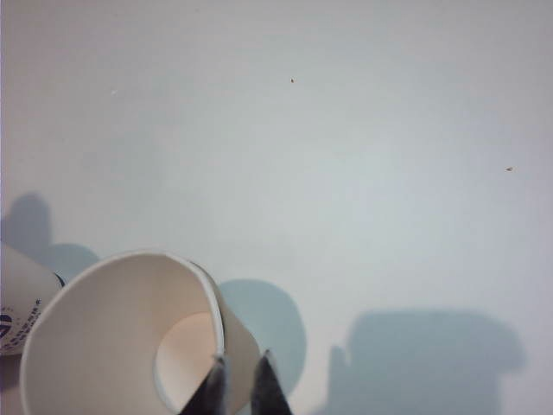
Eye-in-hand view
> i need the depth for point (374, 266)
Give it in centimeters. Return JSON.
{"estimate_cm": 23.6}
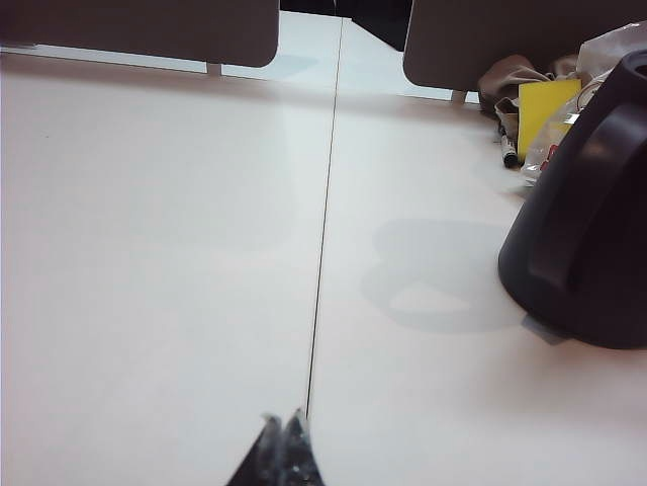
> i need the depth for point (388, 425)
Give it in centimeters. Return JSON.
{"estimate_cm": 24.6}
